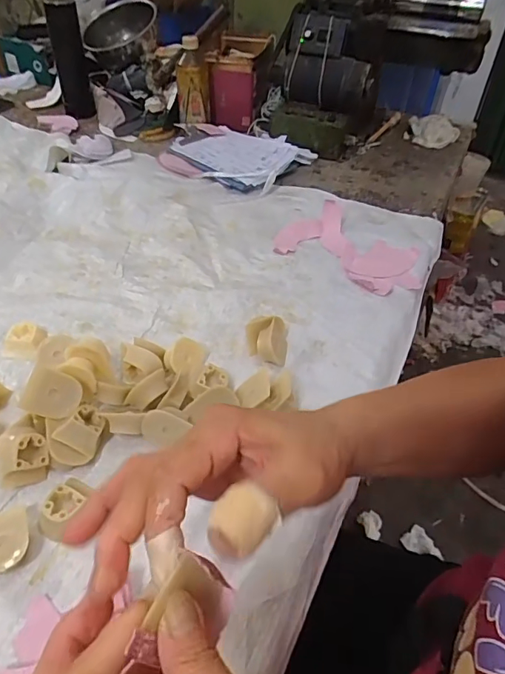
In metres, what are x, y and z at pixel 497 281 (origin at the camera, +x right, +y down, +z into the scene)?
(0.944, -0.217, 1.800)

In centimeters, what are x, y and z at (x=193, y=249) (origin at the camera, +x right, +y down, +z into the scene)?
(-8.6, -12.7, 67.0)

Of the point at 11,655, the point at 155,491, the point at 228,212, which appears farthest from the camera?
the point at 228,212

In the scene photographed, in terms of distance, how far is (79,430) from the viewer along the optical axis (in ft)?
1.40

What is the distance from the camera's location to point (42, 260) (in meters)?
0.64

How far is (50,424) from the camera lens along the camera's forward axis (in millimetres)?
434

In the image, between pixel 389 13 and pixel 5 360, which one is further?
pixel 389 13

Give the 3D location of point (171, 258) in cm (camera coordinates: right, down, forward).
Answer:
(-11.5, -11.2, 65.1)

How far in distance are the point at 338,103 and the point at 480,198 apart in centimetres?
89.8

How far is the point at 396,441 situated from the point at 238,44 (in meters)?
1.07

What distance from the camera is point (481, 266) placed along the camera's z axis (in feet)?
5.98

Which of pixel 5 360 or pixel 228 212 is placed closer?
pixel 5 360

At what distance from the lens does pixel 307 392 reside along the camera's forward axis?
508 mm

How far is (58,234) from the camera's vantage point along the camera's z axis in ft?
2.24

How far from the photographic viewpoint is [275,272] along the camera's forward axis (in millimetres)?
643

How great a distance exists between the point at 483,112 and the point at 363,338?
2.08 meters

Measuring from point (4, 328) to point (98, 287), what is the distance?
0.12 metres

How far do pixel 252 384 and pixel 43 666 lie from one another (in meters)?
0.31

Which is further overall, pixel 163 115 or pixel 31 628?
pixel 163 115

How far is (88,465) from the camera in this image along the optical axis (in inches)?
16.99

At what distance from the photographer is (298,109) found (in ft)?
2.87

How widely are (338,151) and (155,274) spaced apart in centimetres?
49.3

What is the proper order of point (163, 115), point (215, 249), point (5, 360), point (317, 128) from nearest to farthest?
point (5, 360), point (215, 249), point (317, 128), point (163, 115)
